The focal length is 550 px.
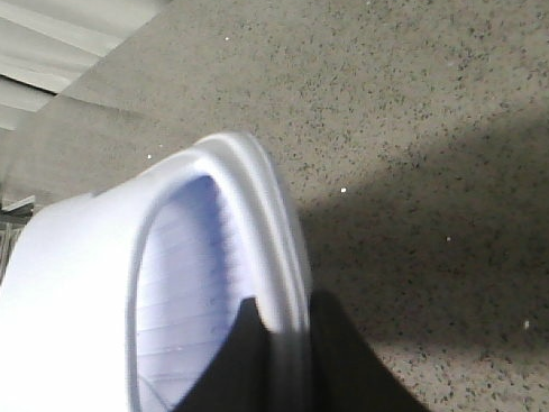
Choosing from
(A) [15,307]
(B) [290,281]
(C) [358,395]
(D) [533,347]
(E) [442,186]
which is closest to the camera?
(C) [358,395]

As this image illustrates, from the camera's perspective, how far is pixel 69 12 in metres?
0.689

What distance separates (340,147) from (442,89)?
81mm

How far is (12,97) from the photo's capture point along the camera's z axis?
40.56 inches

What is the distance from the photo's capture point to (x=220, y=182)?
0.122 m

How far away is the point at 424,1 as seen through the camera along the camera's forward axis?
32.8 centimetres

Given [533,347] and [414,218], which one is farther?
[414,218]

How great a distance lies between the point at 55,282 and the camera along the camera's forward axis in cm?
13.5

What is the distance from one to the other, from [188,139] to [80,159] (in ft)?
1.042

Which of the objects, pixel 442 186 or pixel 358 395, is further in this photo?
pixel 442 186

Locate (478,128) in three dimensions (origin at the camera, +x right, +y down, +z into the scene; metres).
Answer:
(0.105, -0.040, 0.280)

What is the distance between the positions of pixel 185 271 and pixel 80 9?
0.622 metres

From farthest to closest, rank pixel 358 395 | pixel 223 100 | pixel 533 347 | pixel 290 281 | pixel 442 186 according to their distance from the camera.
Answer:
pixel 223 100 > pixel 442 186 > pixel 533 347 > pixel 290 281 > pixel 358 395

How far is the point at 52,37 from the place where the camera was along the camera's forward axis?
77.0cm

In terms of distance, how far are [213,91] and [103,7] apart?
25.8 cm

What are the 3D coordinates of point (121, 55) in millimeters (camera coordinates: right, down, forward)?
(-207, -205, 751)

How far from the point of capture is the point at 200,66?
0.555 metres

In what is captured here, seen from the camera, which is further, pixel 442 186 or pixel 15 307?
pixel 442 186

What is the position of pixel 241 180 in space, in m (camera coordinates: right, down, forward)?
(-0.007, -0.006, 0.120)

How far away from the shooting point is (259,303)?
106 millimetres

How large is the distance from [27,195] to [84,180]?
0.950 feet

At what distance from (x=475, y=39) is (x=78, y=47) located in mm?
649

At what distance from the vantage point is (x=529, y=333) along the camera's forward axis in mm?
238
